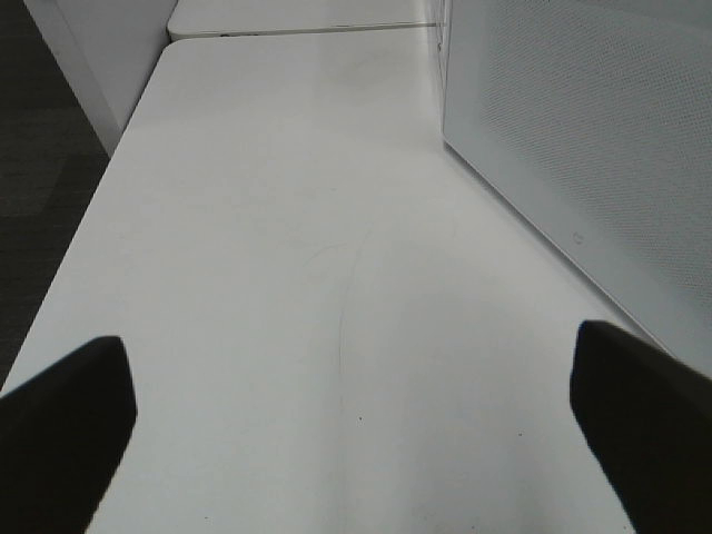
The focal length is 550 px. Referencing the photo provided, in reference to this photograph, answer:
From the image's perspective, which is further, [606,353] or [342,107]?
[342,107]

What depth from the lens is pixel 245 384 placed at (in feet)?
1.310

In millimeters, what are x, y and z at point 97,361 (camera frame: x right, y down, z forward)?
(-49, 23, 106)

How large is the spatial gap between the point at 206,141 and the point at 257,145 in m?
0.057

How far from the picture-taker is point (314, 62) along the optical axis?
0.673 meters

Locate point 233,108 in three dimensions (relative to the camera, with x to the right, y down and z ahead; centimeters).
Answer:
(-13.7, -15.2, 62.4)

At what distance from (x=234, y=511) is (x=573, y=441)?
219mm

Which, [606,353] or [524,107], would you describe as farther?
[524,107]

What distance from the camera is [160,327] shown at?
436mm

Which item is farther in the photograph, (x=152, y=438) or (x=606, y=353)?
(x=152, y=438)

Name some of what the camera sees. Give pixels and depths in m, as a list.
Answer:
- bare white table (279, 279): 0.459 m
- white perforated panel (579, 134): 0.377 m

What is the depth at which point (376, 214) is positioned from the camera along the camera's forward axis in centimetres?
50.0

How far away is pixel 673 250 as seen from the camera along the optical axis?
343 millimetres

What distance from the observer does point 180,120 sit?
615 mm

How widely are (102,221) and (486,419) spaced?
1.259ft

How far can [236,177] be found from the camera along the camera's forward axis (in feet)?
1.796

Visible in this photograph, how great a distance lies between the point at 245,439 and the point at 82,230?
0.885 feet

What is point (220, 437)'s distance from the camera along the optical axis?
0.375 m
